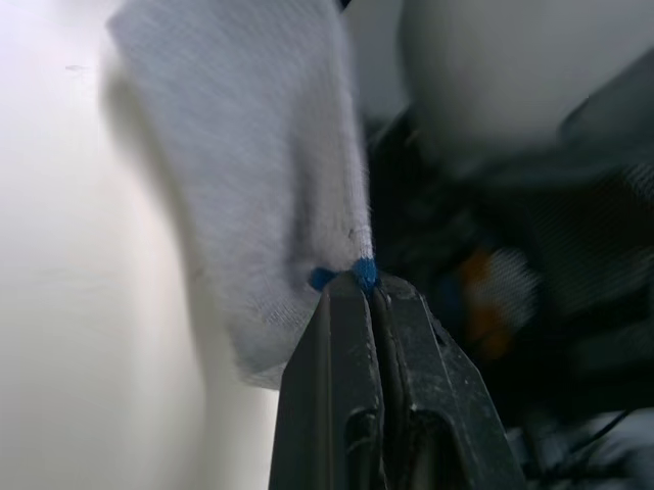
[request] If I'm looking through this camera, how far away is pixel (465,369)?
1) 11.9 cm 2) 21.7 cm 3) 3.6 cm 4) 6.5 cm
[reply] 4)
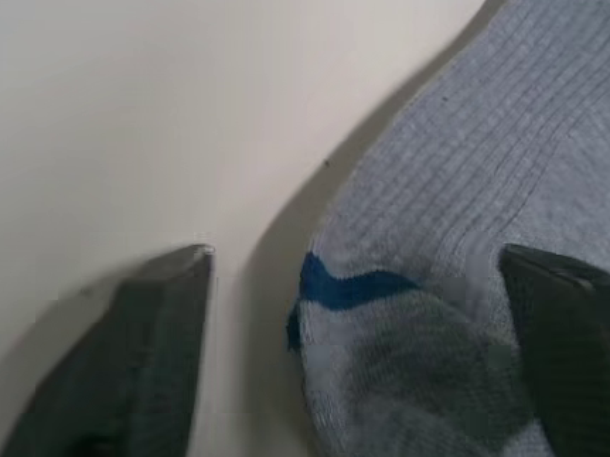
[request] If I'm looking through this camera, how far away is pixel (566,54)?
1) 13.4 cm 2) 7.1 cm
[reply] 1)
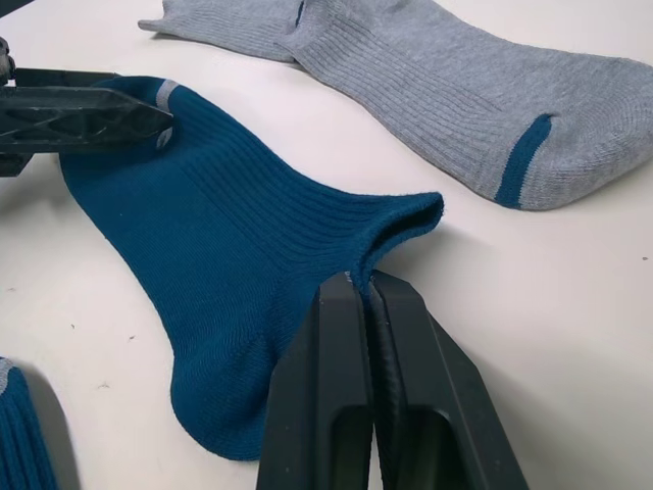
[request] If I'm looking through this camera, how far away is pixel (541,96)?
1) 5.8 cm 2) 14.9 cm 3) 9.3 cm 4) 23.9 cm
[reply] 2)
